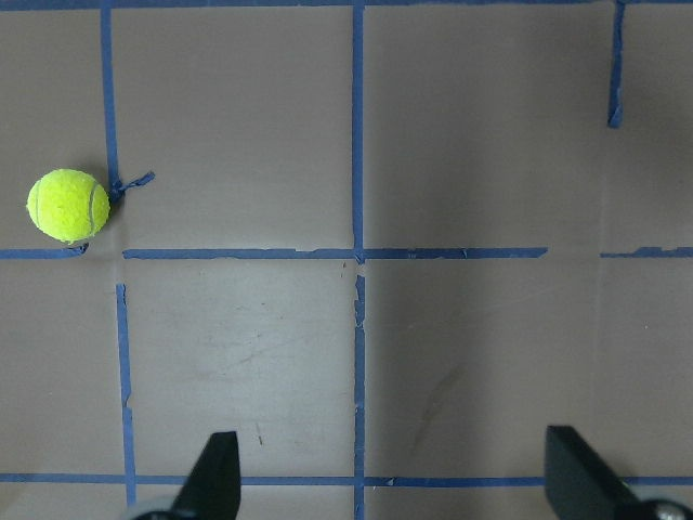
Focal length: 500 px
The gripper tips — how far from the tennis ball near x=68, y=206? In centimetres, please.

39.7 centimetres.

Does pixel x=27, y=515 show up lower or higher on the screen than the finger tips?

Lower.

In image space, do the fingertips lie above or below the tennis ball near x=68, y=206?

Below.

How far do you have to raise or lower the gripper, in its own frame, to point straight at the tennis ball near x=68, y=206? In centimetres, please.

Up: 7.4 centimetres.

